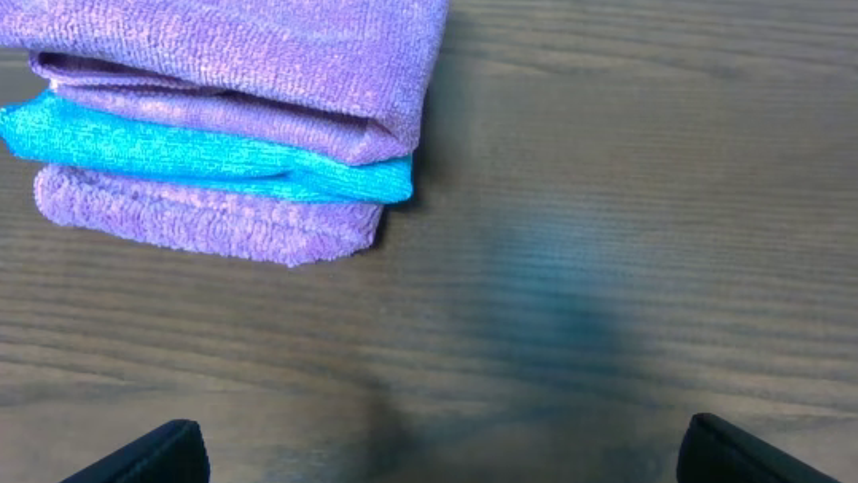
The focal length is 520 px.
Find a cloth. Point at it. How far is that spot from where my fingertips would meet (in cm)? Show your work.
Where the fingertips would meet: at (429, 442), depth ~ 9.5 cm
Cloth: at (296, 50), depth ~ 16.4 cm
Forward = object depth - fingertip depth = 16.4 - 9.5 = 6.9 cm
Right of the fingertips ~ -4.3 cm
Down from the fingertips ~ -10.0 cm
Total distance = sqrt(forward**2 + right**2 + down**2) = sqrt(6.9**2 + (-4.3)**2 + (-10.0)**2) = 12.9 cm
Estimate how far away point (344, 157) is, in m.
0.188
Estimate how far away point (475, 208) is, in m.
0.235
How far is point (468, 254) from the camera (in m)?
0.222
